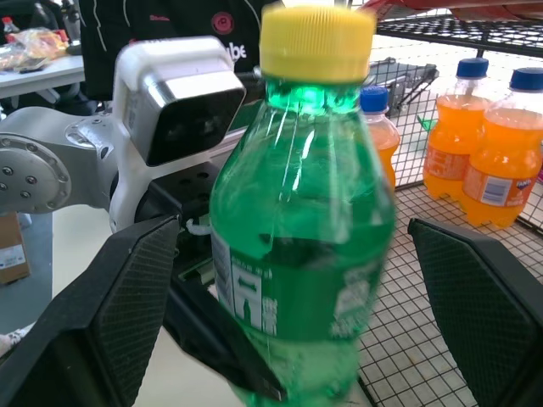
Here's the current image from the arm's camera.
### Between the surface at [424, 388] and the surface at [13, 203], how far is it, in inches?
approximately 11.8 inches

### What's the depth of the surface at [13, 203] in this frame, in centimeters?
approximately 20.2 centimeters

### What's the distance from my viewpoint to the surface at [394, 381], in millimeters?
approximately 240 millimeters

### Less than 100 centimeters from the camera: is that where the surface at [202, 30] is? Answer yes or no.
yes

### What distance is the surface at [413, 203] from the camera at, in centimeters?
approximately 41.4 centimeters

